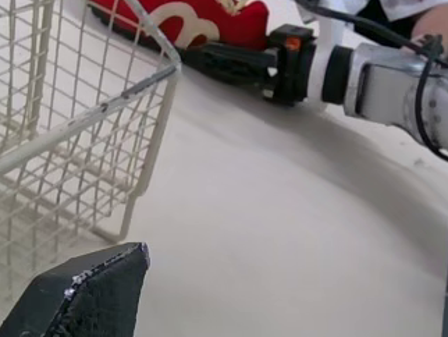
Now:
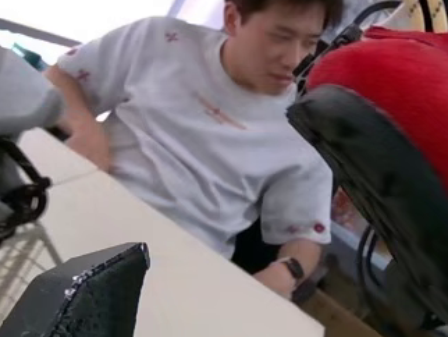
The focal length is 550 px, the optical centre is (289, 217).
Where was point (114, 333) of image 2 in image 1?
on the gripper
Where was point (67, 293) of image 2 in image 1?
on the gripper
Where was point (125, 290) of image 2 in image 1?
on the gripper
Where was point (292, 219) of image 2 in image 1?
out of view
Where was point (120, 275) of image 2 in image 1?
on the gripper
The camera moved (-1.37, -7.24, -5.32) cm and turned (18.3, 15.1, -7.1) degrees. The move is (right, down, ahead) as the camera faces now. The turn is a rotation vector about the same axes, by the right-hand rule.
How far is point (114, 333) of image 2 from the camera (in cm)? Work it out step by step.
Match in image 1: it moves with the camera, so can't triangulate
Depth ≈ 8.5 cm
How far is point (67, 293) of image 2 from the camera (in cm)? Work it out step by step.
Match in image 1: it moves with the camera, so can't triangulate
Depth ≈ 7.2 cm
